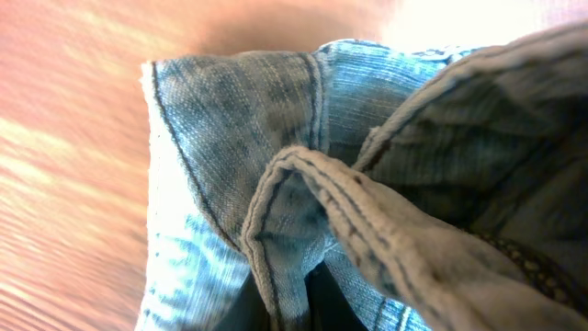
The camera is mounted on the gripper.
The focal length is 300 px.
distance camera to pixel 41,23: 111 millimetres
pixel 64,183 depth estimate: 118 millimetres
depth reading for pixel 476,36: 97 millimetres
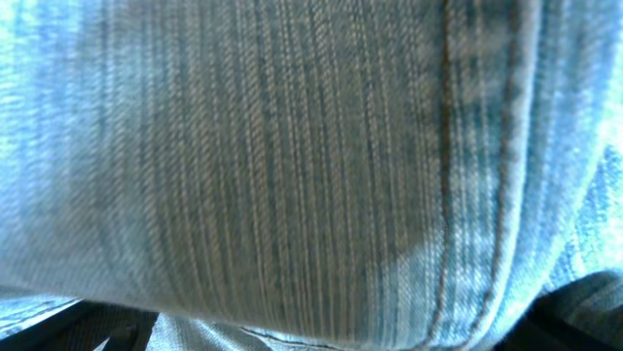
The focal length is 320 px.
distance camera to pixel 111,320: 74 millimetres
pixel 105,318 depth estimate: 72 millimetres
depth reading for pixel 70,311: 66 millimetres
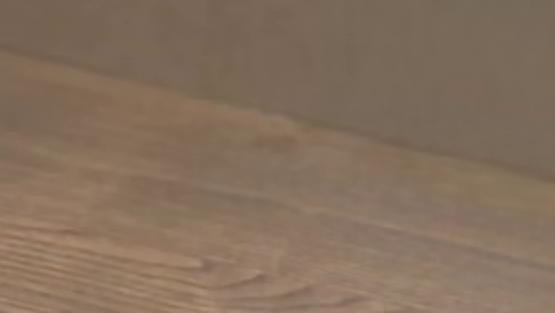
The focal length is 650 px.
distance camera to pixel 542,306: 421 millimetres
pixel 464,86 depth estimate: 582 millimetres
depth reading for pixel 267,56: 601 millimetres
